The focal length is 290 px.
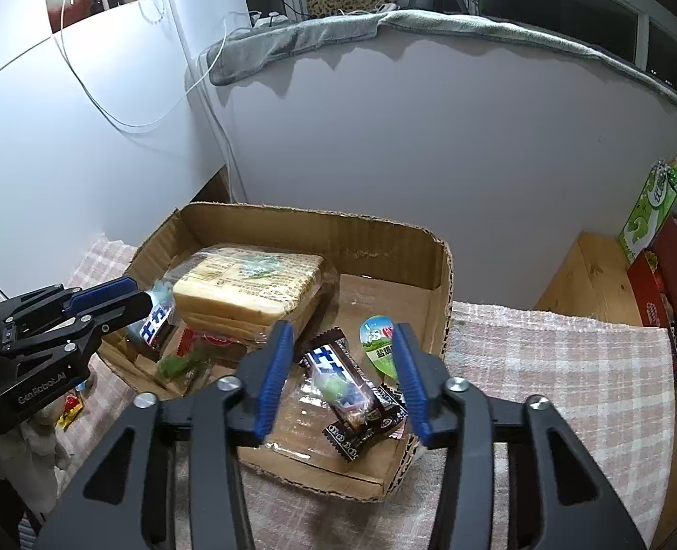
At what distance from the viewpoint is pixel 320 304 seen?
21.4 centimetres

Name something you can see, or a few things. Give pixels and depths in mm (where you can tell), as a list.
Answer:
- plaid cloth (562, 367): 162 mm
- green carton (655, 204)
- open cardboard box (319, 216): 212 mm
- red box (664, 288)
- wrapped bread pack (249, 284): 185 mm
- green sweet (333, 388): 158 mm

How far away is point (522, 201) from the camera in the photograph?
1.738ft

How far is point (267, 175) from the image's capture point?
2.309 feet

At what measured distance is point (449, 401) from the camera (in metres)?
0.070

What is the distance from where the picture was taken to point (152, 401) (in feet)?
0.209

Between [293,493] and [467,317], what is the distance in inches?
7.13

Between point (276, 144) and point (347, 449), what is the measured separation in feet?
2.104

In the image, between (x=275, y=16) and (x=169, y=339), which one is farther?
(x=275, y=16)

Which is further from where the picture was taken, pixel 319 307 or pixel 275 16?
pixel 275 16

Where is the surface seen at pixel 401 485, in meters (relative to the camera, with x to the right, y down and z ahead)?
(0.039, 0.134, 0.143)

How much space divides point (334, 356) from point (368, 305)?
0.059 meters

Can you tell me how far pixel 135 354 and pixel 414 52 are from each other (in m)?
0.584

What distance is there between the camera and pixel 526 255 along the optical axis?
2.105ft

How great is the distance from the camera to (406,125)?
493mm

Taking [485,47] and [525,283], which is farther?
[525,283]

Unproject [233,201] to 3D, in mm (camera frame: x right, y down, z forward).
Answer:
(-315, -217, 804)

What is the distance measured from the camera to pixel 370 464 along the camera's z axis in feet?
0.493
